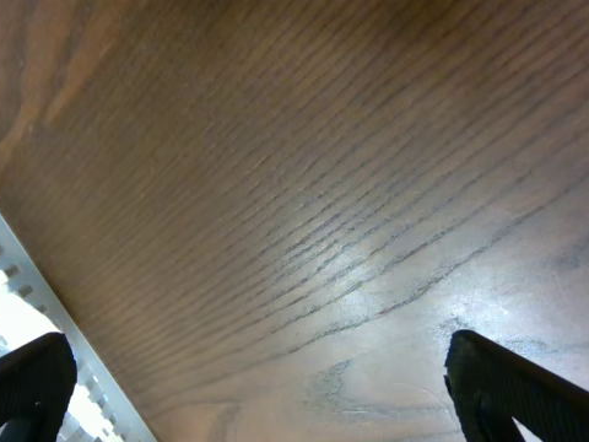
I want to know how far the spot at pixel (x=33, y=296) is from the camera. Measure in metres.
0.214 m
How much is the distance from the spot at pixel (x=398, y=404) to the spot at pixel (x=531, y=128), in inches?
5.5 in
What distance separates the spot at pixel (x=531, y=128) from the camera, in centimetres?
14.2 cm
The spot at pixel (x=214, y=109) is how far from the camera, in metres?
0.161 m
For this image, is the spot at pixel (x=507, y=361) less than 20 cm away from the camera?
yes
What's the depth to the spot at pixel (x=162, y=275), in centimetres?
20.2 cm
